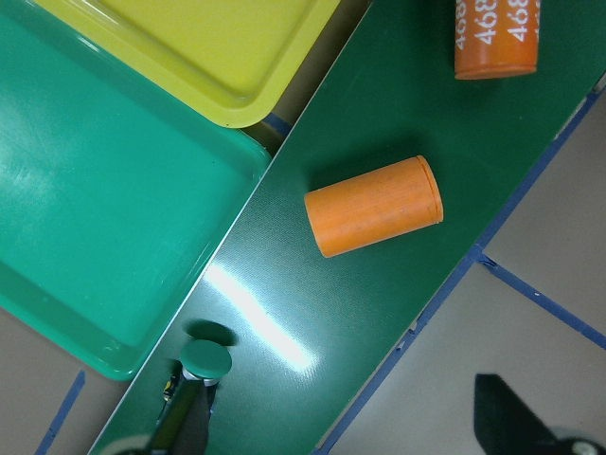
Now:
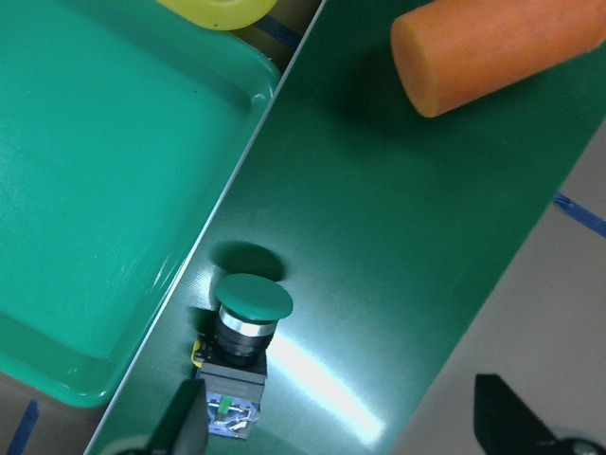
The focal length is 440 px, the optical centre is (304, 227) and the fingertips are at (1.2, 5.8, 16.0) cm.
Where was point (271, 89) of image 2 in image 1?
[264, 170]
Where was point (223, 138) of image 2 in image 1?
[230, 198]
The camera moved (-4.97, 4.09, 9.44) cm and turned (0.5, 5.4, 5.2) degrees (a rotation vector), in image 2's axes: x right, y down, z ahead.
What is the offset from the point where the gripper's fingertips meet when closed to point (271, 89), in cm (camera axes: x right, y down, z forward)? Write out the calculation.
In image 1: (264, 170)
Lens distortion: small
With the camera's turn undone = (264, 170) rotated by (-0.5, -5.4, -5.2) degrees = (217, 179)
Parallax in y = 179 - 89 = 90 px
Pixels from centre = 179 - 227 = -48 px
Depth = (focal length * move down - pixels from centre * move ahead) / parallax = (440 * 4.09 - (-48) * 9.44) / 90 = (1799.6 - (-453.12)) / 90 = 2252.72 / 90 = 25.0 cm
Right of the camera = (x - centre x) * depth / focal length = (271 - 304) * 25.0 / 440 = -1.9 cm
Down from the camera = (y - centre y) * depth / focal length = (89 - 227) * 25.0 / 440 = -7.8 cm
Offset = (right, down, depth) - fingertips = (-1.9, -7.8, 25.0) - (1.2, 5.8, 16.0) = (-3.1, -13.6, 9.0) cm
Between the fingers? no
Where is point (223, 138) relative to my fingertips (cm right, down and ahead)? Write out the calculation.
In image 1: (230, 198)
Lens distortion: small
With the camera's turn undone = (230, 198) rotated by (-0.5, -5.4, -5.2) degrees = (184, 210)
Parallax in y = 210 - 138 = 72 px
Pixels from centre = 210 - 227 = -17 px
Depth = (focal length * move down - pixels from centre * move ahead) / parallax = (440 * 4.09 - (-17) * 9.44) / 72 = (1799.6 - (-160.48)) / 72 = 1960.08 / 72 = 27.2 cm
Right of the camera = (x - centre x) * depth / focal length = (223 - 304) * 27.2 / 440 = -5.0 cm
Down from the camera = (y - centre y) * depth / focal length = (138 - 227) * 27.2 / 440 = -5.5 cm
Offset = (right, down, depth) - fingertips = (-5.0, -5.5, 27.2) - (1.2, 5.8, 16.0) = (-6.2, -11.3, 11.2) cm
Between the fingers? no
